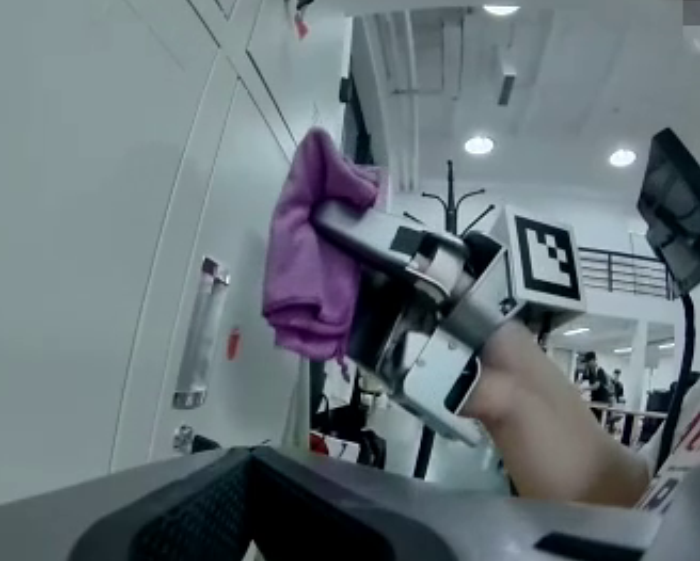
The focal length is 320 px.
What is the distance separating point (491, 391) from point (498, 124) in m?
6.505

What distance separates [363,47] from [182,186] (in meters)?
4.688

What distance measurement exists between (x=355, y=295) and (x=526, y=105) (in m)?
6.316

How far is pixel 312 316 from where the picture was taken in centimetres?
21.2

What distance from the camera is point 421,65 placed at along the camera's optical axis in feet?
15.082

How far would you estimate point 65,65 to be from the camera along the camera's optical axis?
0.083 metres

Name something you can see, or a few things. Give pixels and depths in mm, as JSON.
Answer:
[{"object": "cloth", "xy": [312, 263], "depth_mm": 211}]

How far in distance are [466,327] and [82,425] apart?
21.6cm

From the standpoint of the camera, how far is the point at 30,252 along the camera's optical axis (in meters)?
0.082

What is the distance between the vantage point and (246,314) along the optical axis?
277 mm

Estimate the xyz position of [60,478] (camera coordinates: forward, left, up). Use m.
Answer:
(0.093, 0.126, -0.095)

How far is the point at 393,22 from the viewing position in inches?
143.69

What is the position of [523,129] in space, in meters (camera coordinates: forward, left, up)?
(5.477, -3.175, 2.613)

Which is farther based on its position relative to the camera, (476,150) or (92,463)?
(476,150)

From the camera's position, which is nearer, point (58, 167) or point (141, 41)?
point (58, 167)

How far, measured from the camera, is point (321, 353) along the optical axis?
221 millimetres

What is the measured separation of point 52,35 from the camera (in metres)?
0.073

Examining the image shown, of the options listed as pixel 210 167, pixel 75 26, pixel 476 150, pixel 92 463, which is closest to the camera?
pixel 75 26
